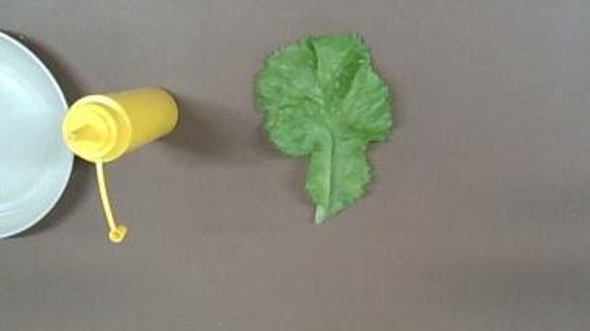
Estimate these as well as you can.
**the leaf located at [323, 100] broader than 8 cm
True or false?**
true

